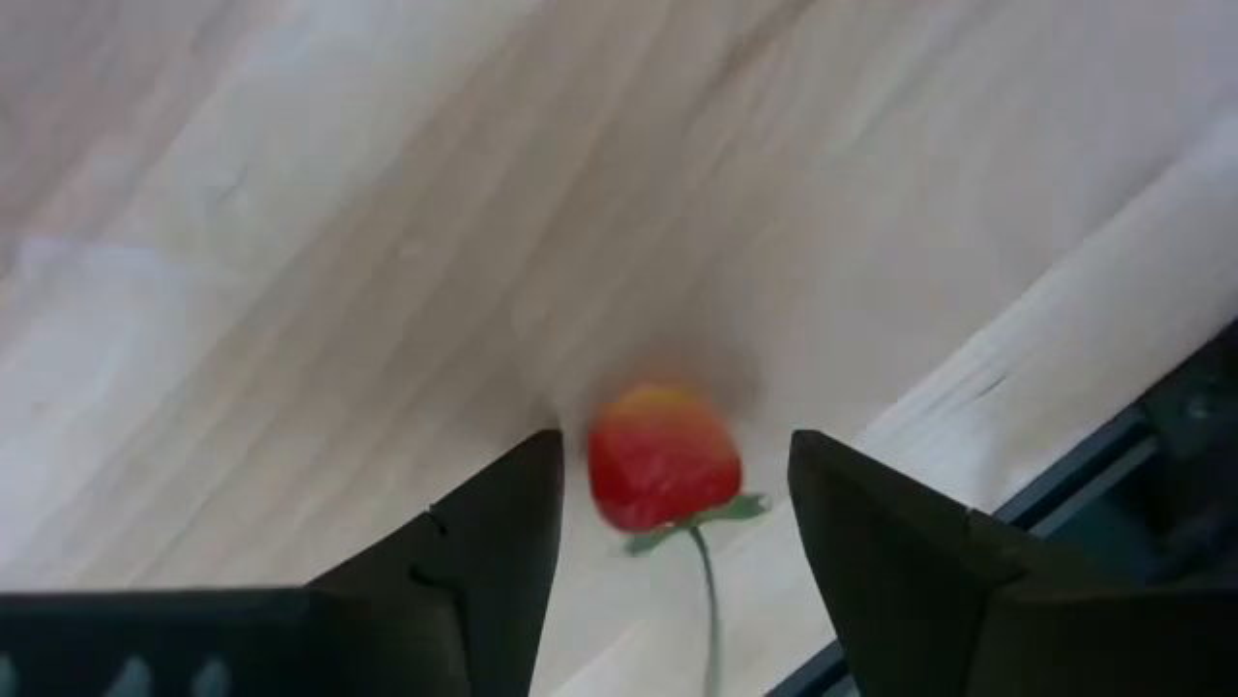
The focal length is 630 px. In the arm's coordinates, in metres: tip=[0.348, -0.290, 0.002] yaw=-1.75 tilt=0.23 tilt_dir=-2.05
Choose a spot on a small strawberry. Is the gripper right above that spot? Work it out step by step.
Small strawberry: at (662, 459)
Where the gripper would land: (681, 463)
Error right in the image ~ -0.003 m
Error up in the image ~ 0.002 m
Image right, in the arm's axes = (cos(yaw), sin(yaw)) = (cos(-1.75), sin(-1.75)) = (-0.178, -0.984)
Image up, in the arm's axes = (-sin(yaw), cos(yaw)) = (0.984, -0.178)
Move = error right * image right + error up * image up = -0.003 * (-0.178, -0.984) + 0.002 * (0.984, -0.178) = (0.003, 0.003) m
Target = tip + move = (0.348, -0.290) + (0.003, 0.003) = (0.351, -0.287) m
Distance to move = sqrt(0.003**2 + 0.003**2) = 0.004 m
Lined up (within 0.02 m)? 0.004 < 0.02, so yes
